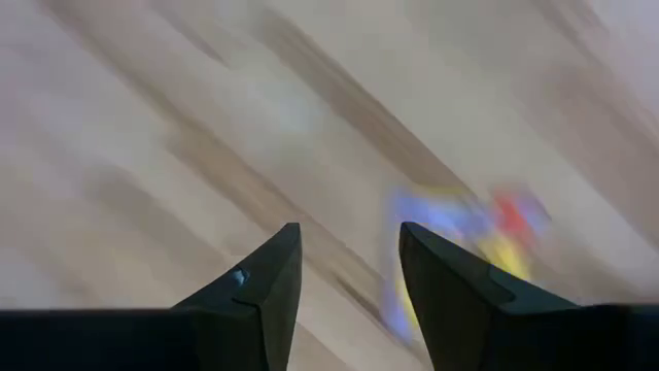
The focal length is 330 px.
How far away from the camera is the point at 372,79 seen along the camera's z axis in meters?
0.181

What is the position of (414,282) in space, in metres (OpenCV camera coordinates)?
(0.024, 0.028, 0.094)

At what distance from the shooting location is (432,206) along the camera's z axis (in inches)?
7.43

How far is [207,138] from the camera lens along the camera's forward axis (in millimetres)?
198

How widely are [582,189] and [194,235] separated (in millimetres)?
225

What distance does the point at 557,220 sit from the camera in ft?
0.595

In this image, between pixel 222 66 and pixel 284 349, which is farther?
pixel 222 66

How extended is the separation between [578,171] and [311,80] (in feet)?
0.495

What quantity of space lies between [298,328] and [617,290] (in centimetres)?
18.5

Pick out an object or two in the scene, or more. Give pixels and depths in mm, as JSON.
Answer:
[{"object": "lone yellow packet", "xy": [507, 254], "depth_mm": 188}]

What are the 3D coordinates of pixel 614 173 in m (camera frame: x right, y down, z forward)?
(0.150, -0.005, 0.174)

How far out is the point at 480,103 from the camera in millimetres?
176

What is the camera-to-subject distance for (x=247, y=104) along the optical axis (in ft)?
0.628

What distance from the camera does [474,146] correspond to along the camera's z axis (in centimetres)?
18.0

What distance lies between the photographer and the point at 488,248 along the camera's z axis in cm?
18.9

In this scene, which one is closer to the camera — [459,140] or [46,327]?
[46,327]

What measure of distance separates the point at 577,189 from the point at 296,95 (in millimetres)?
160

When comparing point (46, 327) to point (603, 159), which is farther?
point (603, 159)
